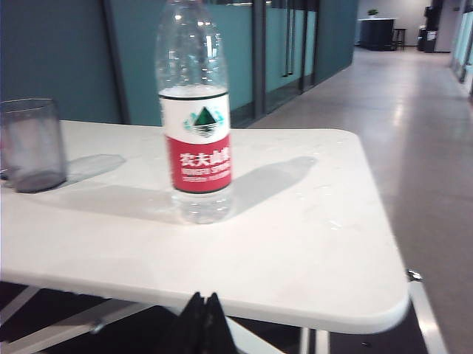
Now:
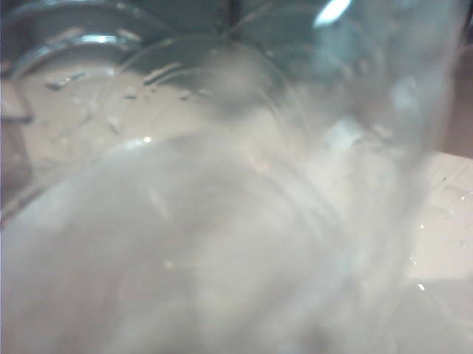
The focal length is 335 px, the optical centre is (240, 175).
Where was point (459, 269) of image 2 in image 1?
[281, 157]
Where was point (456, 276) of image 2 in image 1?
[279, 158]
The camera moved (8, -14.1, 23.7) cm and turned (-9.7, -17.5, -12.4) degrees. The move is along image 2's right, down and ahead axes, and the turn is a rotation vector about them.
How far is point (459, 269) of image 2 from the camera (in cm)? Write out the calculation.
Same point in image 1: (281, 157)
Lens distortion: small
Corrected for the turn = (281, 157) rotated by (9.7, 17.5, 12.4) degrees = (404, 117)
Shift in y = 117 - 269 = -152 px
Pixels from centre = 117 - 175 = -58 px
Depth = (focal length · move down - pixels from centre · move ahead) / shift = (335 · (-14.1) - (-58) · 23.7) / (-152) = (-4723.5 - (-1374.6)) / (-152) = -3348.9 / (-152) = 22.0 cm
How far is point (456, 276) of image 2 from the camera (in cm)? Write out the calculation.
Same point in image 1: (279, 158)
Lens distortion: small
Corrected for the turn = (279, 158) rotated by (9.7, 17.5, 12.4) degrees = (402, 118)
Shift in y = 118 - 276 = -158 px
Pixels from centre = 118 - 175 = -57 px
Depth = (focal length · move down - pixels from centre · move ahead) / shift = (335 · (-14.1) - (-57) · 23.7) / (-158) = (-4723.5 - (-1350.9)) / (-158) = -3372.6 / (-158) = 21.3 cm
